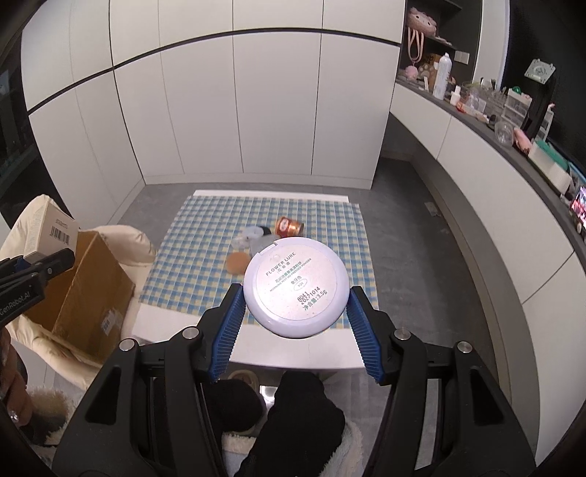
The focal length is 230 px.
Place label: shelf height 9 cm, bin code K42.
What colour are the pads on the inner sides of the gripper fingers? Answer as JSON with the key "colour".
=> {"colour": "blue"}
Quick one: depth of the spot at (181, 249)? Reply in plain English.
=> Somewhere near 58.2 cm.
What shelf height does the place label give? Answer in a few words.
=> 9 cm
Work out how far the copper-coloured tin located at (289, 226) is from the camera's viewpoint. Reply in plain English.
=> Approximately 58.4 cm.
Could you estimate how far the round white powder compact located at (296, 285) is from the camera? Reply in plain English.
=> Roughly 11.0 cm.
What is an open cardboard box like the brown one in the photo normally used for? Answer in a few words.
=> storing or carrying things
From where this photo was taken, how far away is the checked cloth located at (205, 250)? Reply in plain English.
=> Looks like 58.7 cm.
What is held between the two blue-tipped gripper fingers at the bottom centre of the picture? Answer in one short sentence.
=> It is a round white container with a printed label.
